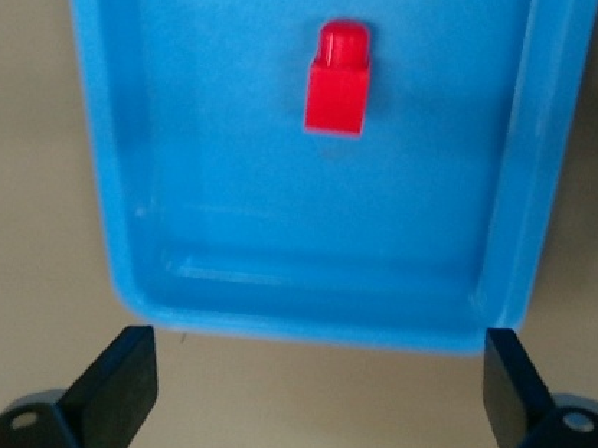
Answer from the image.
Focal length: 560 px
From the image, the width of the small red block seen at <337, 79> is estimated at 31 millimeters.
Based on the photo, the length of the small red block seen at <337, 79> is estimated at 62 millimeters.
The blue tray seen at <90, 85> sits 303 millimeters from the camera.
